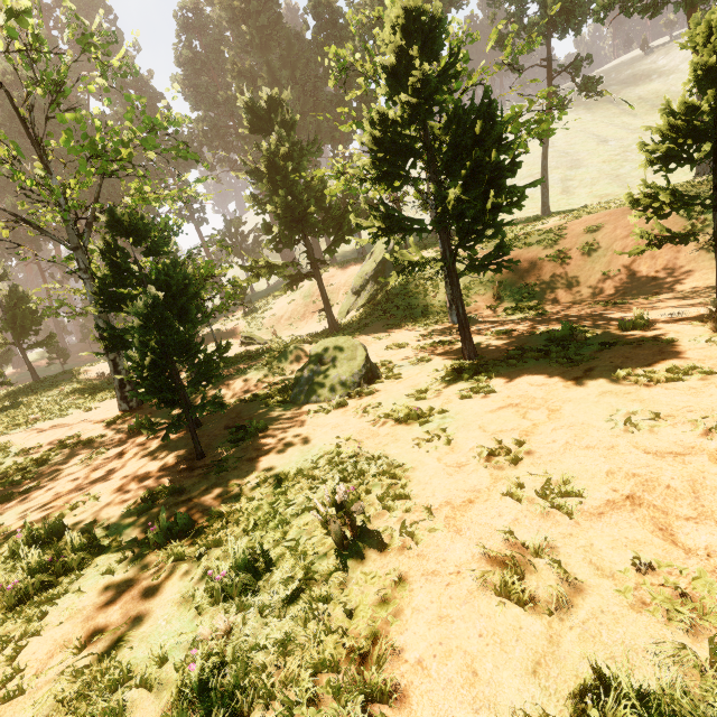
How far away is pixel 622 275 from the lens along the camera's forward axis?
14688mm

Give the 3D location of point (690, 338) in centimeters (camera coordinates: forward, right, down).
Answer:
(763, 707, -42)

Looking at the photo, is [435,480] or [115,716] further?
[435,480]

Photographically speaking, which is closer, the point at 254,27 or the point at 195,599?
the point at 195,599

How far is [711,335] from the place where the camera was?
295 inches

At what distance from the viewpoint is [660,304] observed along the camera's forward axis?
11.3 metres

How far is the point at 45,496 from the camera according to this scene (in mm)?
8016

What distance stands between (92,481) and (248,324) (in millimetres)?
23040

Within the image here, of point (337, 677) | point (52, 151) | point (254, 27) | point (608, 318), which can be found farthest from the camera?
point (254, 27)

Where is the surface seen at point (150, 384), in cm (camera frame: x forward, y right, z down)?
(672, -390, 49)

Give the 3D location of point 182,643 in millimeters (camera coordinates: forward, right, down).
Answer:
(3365, -1656, 2676)

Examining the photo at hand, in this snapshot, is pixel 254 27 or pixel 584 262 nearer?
pixel 584 262

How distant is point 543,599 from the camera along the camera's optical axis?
294 cm

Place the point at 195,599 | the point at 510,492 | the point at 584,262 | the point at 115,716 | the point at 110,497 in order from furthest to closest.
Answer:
the point at 584,262 > the point at 110,497 > the point at 510,492 > the point at 195,599 > the point at 115,716

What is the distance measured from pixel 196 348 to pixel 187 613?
16.9ft

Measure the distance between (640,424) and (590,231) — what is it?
51.7ft

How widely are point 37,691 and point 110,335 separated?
25.9ft

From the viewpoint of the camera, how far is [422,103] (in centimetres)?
823

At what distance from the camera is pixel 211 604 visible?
3.72 metres

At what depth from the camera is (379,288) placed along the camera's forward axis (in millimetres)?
23844

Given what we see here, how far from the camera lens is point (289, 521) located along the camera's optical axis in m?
4.78

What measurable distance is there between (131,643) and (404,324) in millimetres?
14968

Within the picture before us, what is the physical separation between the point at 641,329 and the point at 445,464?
7.31m
